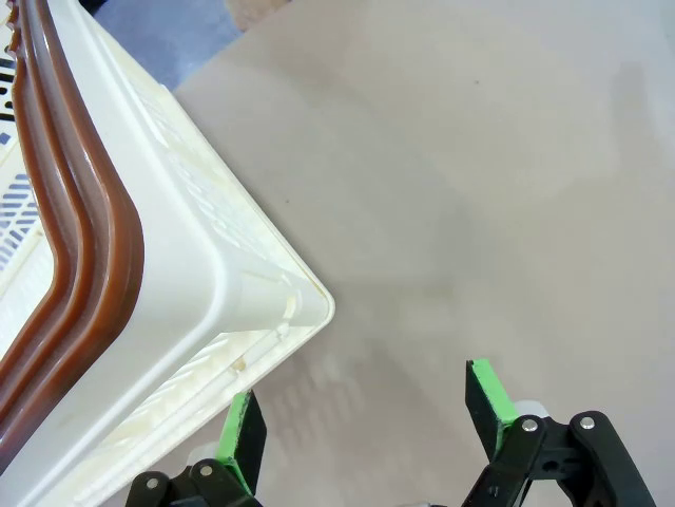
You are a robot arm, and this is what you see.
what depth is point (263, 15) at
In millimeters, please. 288 mm
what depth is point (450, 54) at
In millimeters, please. 260 mm
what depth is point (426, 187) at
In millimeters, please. 251 mm
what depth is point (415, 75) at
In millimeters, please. 262 mm
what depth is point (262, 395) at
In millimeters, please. 253 mm
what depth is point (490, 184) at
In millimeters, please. 246 mm
